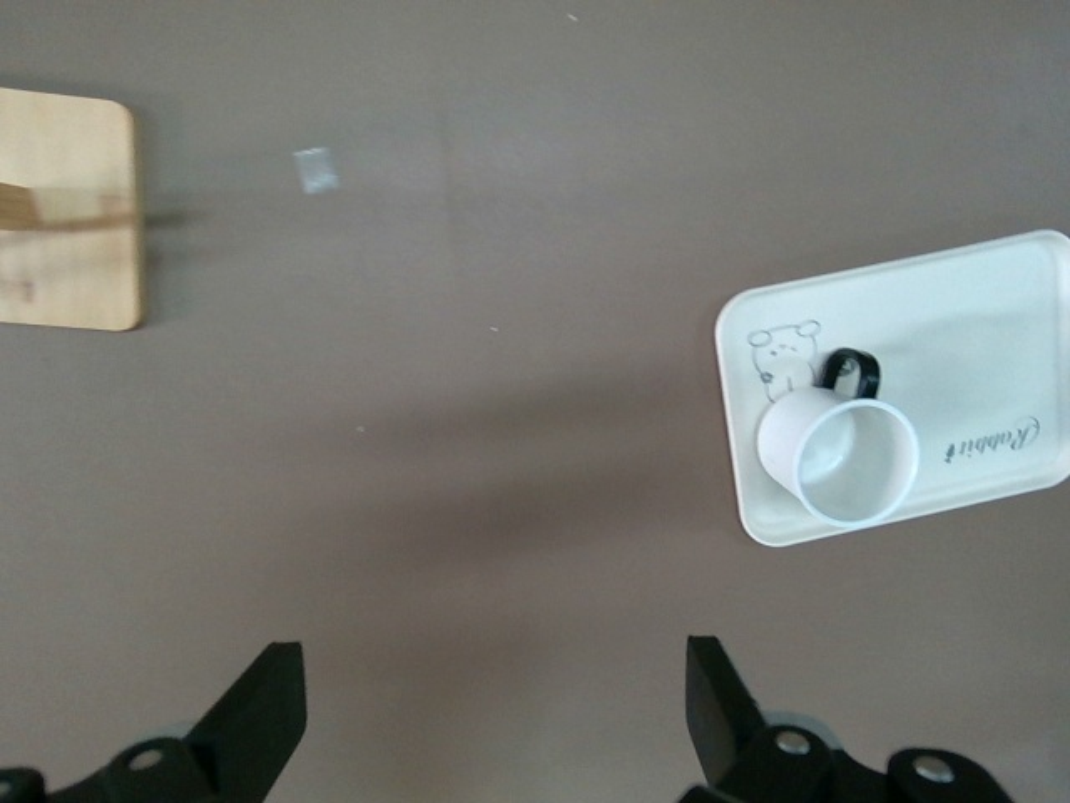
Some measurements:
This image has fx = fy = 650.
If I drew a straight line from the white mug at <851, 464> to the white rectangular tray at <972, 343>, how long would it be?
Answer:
14.1 centimetres
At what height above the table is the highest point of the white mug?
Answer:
7.6 centimetres
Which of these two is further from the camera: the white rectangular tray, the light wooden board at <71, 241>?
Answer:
The white rectangular tray
